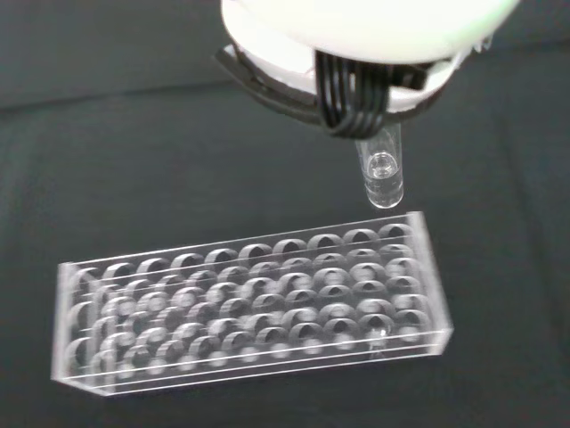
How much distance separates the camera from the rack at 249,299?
16.7 in
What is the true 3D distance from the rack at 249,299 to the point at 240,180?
4.3 in
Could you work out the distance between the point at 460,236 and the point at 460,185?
1.8 in
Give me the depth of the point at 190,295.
17.0 in
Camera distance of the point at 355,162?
18.5 in
